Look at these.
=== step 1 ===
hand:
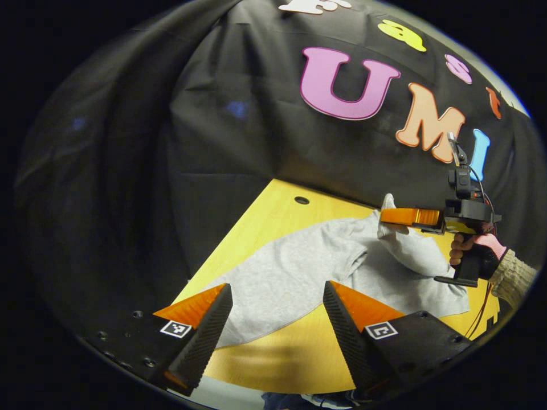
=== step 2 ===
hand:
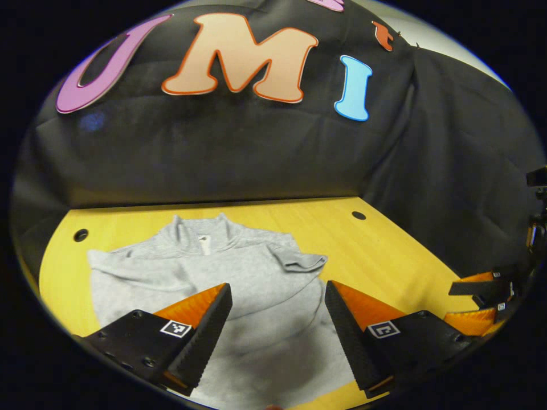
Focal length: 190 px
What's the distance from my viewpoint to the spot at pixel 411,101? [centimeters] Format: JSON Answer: {"value_cm": 46.2}
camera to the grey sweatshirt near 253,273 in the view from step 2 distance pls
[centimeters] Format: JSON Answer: {"value_cm": 30.3}
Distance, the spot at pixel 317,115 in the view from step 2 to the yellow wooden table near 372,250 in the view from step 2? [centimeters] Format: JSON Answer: {"value_cm": 43.3}
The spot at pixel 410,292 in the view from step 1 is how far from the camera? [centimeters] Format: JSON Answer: {"value_cm": 28.1}
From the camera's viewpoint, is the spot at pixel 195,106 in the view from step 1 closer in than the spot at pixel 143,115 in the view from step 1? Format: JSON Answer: {"value": false}
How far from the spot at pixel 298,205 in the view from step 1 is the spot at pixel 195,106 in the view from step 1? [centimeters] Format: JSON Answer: {"value_cm": 50.6}
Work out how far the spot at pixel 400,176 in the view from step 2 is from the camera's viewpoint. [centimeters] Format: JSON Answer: {"value_cm": 62.4}
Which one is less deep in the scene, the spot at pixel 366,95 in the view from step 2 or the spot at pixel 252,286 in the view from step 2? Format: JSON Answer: {"value": "spot at pixel 252,286 in the view from step 2"}
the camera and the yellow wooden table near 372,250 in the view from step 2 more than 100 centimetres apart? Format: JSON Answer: {"value": false}
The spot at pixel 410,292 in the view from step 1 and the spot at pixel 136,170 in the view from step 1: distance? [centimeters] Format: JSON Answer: {"value_cm": 78.7}
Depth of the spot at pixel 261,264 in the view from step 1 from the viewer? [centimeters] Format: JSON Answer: {"value_cm": 32.4}
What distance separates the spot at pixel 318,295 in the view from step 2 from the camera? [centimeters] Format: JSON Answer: {"value_cm": 26.0}
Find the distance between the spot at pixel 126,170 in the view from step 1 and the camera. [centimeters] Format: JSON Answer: {"value_cm": 36.1}
